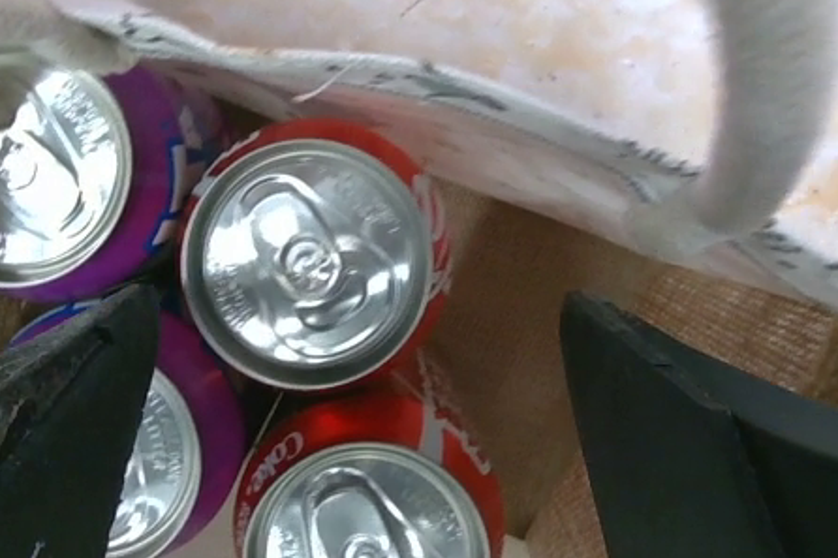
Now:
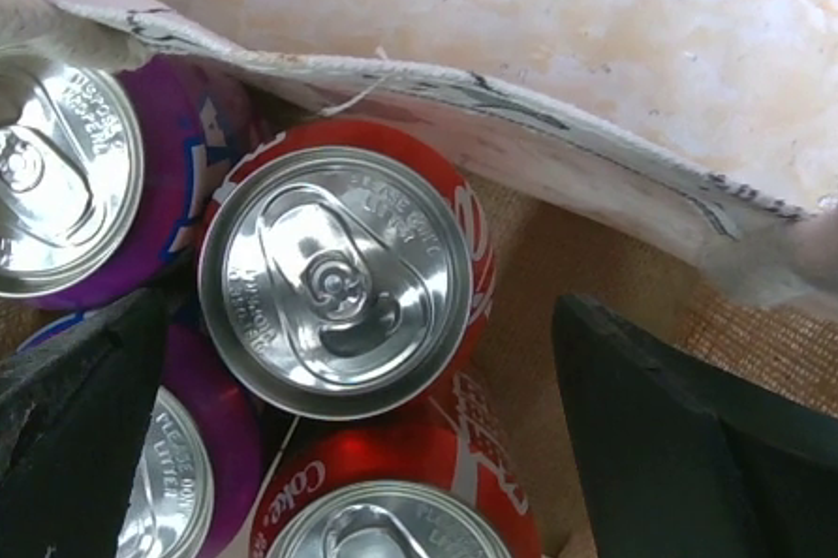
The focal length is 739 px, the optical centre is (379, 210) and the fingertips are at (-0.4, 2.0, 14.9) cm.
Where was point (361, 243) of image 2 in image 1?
[331, 227]
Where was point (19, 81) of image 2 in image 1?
[13, 89]
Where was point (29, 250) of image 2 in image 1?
[22, 244]
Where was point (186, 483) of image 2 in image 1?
[174, 456]
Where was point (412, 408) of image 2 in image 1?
[381, 379]
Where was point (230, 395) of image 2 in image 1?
[213, 377]
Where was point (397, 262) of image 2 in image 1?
[364, 243]
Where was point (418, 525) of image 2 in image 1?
[390, 484]
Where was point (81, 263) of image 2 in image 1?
[72, 255]
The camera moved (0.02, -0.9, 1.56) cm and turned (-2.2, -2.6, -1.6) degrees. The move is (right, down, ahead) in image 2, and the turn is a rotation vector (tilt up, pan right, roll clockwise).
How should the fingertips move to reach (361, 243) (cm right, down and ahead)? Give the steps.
Same point in image 1: (331, 227)
Lens distortion: small
Corrected for the turn = (331, 227) rotated by (2.2, 2.6, 1.6) degrees = (365, 198)
Disparity in y = 198 - 243 = -45 px
Pixels from centre = 198 - 210 = -12 px
Depth = (focal length * move down - pixels from centre * move ahead) / disparity = (739 * (-0.9) - (-12) * 1.56) / (-45) = (-665.1 - (-18.72)) / (-45) = -646.38 / (-45) = 14.4 cm
Right of the camera = (x - centre x) * depth / focal length = (361 - 379) * 14.4 / 739 = -0.4 cm
Down from the camera = (y - centre y) * depth / focal length = (243 - 210) * 14.4 / 739 = 0.6 cm
Offset = (right, down, depth) - fingertips = (-0.4, 0.6, 14.4) - (-0.4, 2.0, 14.9) = (0.0, -1.4, -0.5) cm
Between the fingers? maybe
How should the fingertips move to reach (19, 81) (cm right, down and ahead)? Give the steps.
Same point in image 1: (13, 89)
Lens distortion: small
Corrected for the turn = (13, 89) rotated by (2.2, 2.6, 1.6) degrees = (55, 53)
Disparity in x = 55 - 19 = 36 px
Pixels from centre = 55 - 379 = -324 px
Depth = (focal length * move right - pixels from centre * move ahead) / disparity = (739 * 0.02 - (-324) * 1.56) / 36 = (14.78 - (-505.44)) / 36 = 520.22 / 36 = 14.5 cm
Right of the camera = (x - centre x) * depth / focal length = (19 - 379) * 14.5 / 739 = -7.1 cm
Down from the camera = (y - centre y) * depth / focal length = (81 - 210) * 14.5 / 739 = -2.5 cm
Offset = (right, down, depth) - fingertips = (-7.1, -2.5, 14.5) - (-0.4, 2.0, 14.9) = (-6.7, -4.5, -0.4) cm
Between the fingers? no
